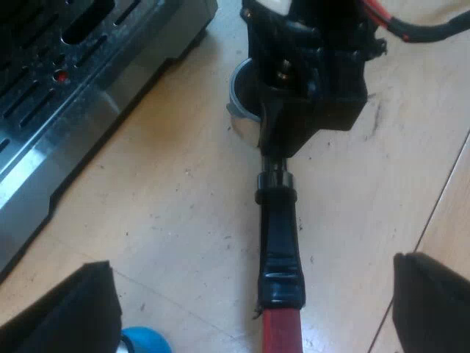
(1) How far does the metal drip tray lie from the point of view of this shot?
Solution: roughly 0.331 meters
